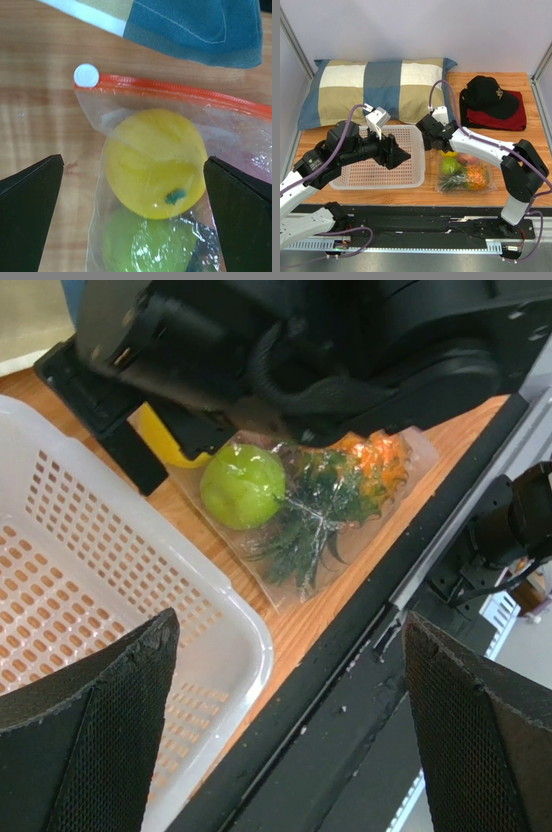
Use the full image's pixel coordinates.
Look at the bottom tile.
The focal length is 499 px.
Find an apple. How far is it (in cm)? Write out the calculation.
Position in the image: (241, 485)
Endpoints: (226, 527), (260, 448)
Apparent size = √((260 − 226)² + (527 − 448)²) = 86 px
Physical size ≈ 7.2 cm
Distance = focal length × physical size / apparent size = 499 × 7.2 / 86 = 41.8 cm
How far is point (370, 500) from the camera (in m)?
0.465
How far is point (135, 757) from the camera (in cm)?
10.9
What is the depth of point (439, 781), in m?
0.111
